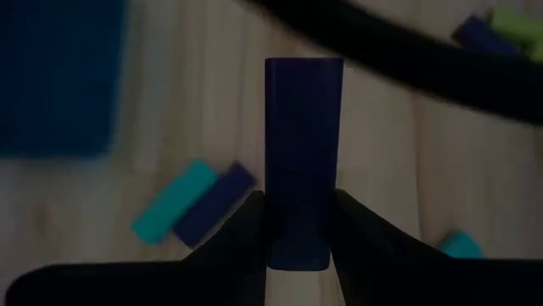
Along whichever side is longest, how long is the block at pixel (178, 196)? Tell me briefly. Probably 7.8 centimetres.
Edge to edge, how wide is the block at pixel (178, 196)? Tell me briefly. About 2.6 centimetres, judging by the image.
